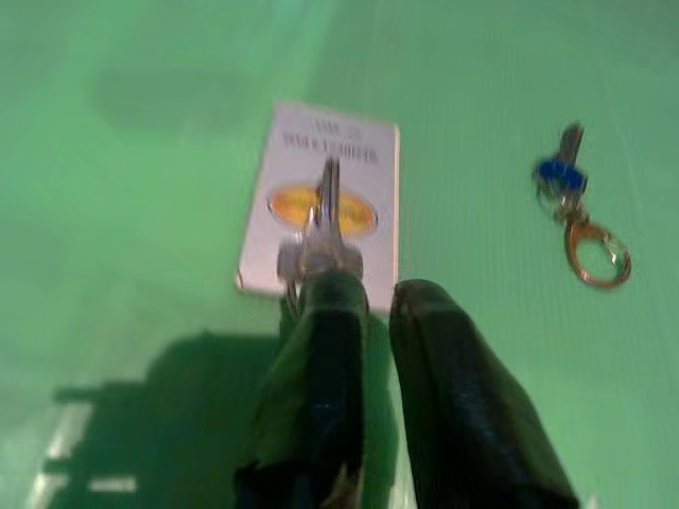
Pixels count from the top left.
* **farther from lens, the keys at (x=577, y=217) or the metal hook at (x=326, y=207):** the keys
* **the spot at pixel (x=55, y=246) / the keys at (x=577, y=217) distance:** 19 cm
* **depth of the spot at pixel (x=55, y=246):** 14 cm
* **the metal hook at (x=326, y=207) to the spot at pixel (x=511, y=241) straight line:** 8 cm
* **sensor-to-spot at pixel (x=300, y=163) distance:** 15 cm
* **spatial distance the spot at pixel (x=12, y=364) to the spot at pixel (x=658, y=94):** 31 cm
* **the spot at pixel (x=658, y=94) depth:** 23 cm
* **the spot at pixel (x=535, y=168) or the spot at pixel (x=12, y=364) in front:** the spot at pixel (x=12, y=364)
